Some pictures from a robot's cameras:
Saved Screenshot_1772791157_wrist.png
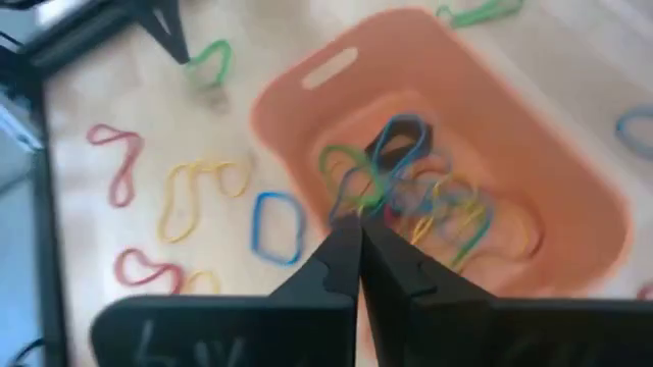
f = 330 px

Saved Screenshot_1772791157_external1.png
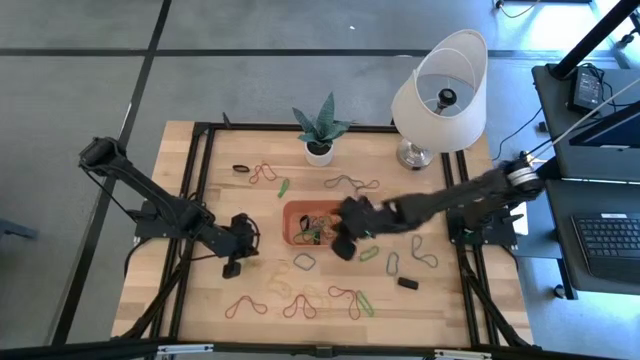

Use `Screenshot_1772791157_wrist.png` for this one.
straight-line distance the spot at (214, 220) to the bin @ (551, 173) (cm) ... 26.1
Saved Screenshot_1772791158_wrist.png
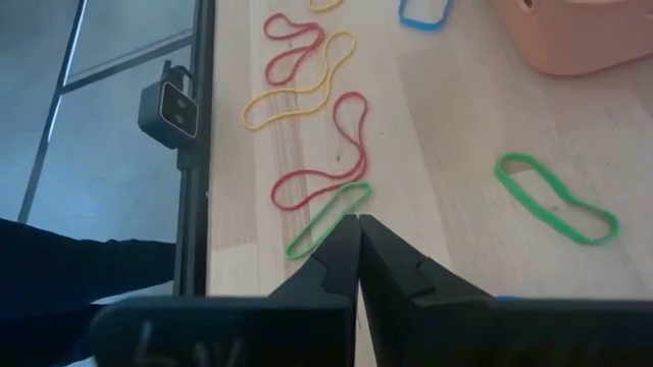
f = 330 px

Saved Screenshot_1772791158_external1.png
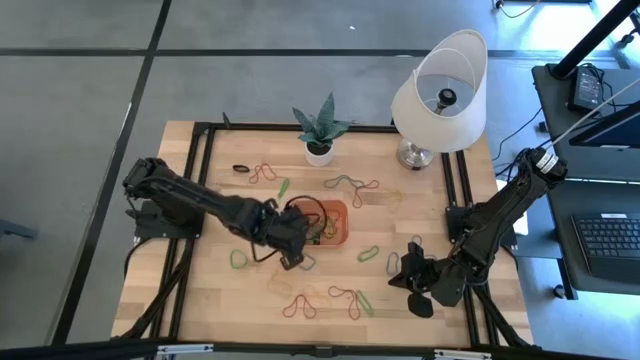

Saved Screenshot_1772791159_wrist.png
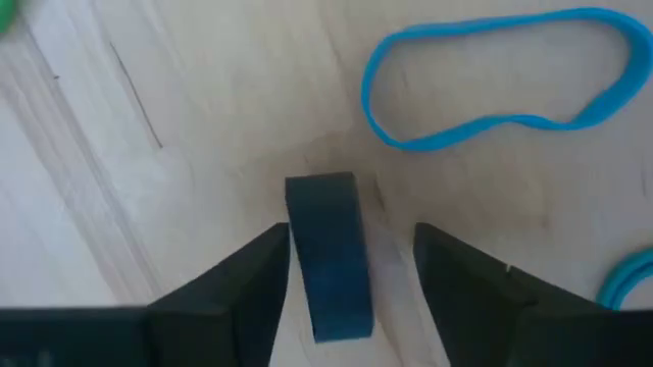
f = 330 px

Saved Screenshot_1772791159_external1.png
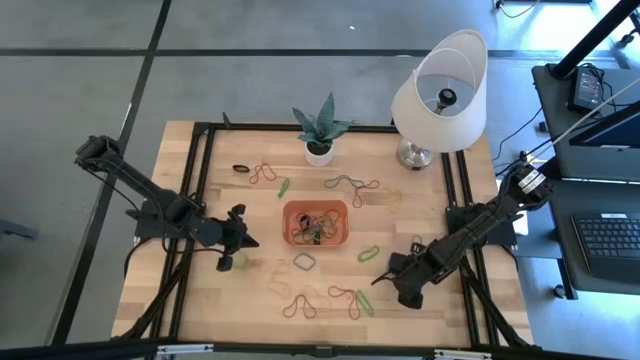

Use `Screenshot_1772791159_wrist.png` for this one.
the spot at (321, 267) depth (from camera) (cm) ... 9.0
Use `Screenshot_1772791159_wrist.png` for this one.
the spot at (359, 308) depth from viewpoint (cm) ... 9.3
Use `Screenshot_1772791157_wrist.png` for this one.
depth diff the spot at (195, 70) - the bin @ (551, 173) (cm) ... 18.8
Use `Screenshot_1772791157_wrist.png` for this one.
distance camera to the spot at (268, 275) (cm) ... 27.2
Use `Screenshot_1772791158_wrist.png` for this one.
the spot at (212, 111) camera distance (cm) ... 33.8
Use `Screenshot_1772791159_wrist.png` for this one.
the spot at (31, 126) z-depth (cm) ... 12.2
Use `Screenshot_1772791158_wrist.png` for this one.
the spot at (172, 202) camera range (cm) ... 30.6
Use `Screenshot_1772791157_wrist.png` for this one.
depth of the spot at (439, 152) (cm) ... 26.4
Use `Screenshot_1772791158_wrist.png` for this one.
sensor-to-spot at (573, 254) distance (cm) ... 19.5
